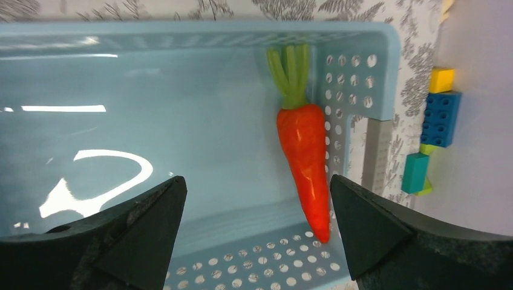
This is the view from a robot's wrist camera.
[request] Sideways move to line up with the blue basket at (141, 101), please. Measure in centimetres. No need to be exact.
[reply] 9 cm left
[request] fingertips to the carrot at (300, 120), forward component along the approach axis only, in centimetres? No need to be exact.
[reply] 8 cm
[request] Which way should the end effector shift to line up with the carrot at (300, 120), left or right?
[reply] Right
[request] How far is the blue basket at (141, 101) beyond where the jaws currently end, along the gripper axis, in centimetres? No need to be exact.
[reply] 8 cm
